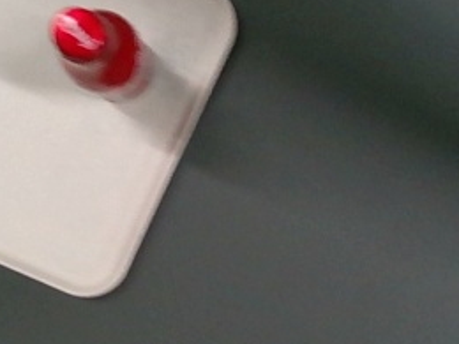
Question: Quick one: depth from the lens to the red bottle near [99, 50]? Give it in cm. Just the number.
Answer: 41.4

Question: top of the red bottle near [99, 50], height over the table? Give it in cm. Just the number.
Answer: 12.9

